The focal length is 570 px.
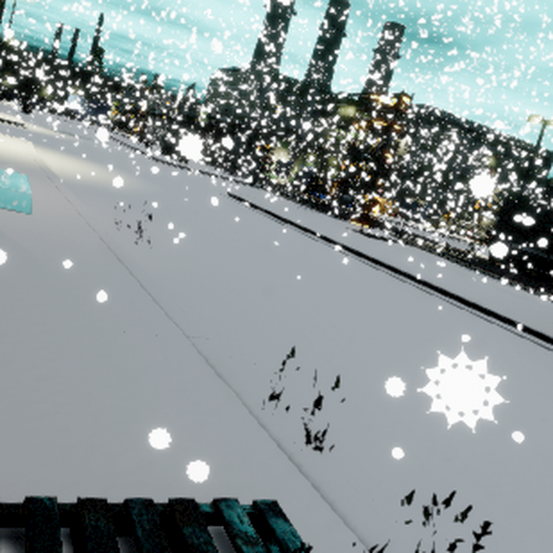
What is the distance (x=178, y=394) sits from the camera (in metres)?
5.60

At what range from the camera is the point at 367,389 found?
8.28 metres

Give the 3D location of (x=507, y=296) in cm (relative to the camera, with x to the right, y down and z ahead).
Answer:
(855, 63, 2227)

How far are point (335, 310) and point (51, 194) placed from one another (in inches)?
320

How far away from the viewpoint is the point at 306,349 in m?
9.20

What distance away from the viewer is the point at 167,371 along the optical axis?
6.04 meters

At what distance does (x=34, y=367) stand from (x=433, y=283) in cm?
1597

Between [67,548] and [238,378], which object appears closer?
[67,548]

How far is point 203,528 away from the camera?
11.6 ft

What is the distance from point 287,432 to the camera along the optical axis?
5.47 m

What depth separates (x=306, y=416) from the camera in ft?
22.2

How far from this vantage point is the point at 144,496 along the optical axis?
3942 millimetres

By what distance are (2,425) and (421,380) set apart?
6802mm

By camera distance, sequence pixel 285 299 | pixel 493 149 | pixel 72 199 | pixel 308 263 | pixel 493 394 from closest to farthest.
pixel 493 394 < pixel 285 299 < pixel 72 199 < pixel 308 263 < pixel 493 149

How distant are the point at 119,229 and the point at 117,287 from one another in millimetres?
5202

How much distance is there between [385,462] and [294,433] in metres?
1.31

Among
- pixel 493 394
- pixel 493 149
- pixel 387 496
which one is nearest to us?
pixel 493 394

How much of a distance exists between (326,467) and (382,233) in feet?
106

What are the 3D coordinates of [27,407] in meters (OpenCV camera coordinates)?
(-1.99, 1.03, 4.54)

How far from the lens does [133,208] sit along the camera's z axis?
18294 millimetres

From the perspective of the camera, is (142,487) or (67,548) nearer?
(67,548)

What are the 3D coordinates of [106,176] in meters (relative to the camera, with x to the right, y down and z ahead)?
(-7.85, -4.65, 25.47)

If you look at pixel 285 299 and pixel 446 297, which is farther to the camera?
pixel 446 297
